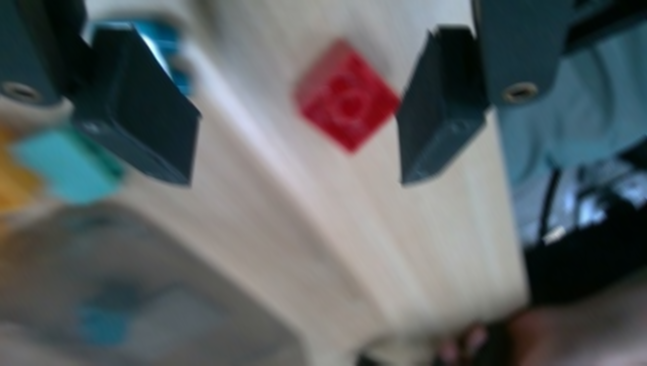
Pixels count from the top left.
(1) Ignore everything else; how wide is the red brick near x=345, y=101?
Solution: around 35 mm
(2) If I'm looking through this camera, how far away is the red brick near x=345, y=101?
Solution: around 136 mm
